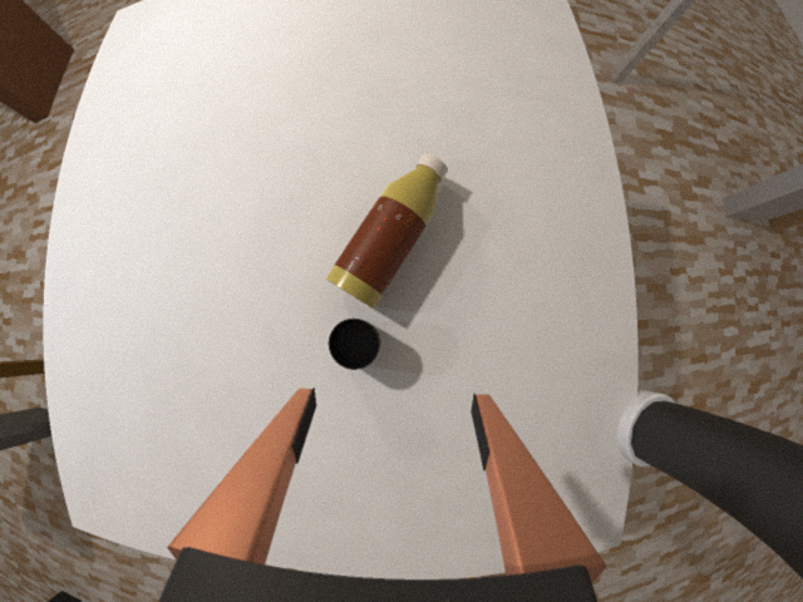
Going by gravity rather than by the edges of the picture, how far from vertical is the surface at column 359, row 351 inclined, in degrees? 90°.
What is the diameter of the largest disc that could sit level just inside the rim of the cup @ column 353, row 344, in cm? 4 cm.
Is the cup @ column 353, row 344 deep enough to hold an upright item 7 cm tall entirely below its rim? No.
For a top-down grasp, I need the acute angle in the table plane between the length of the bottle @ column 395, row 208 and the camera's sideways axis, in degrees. 58°.
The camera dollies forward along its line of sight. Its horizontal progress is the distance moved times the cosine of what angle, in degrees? 86°.
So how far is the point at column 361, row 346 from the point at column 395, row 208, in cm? 14 cm.
